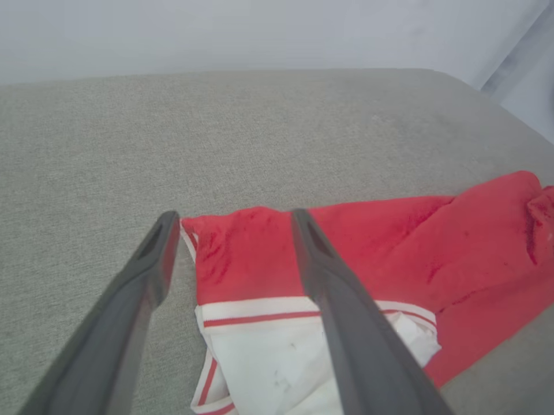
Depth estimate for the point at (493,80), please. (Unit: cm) About 105.8cm.
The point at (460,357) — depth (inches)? About 9.2in.
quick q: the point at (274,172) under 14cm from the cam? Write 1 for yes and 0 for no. 0
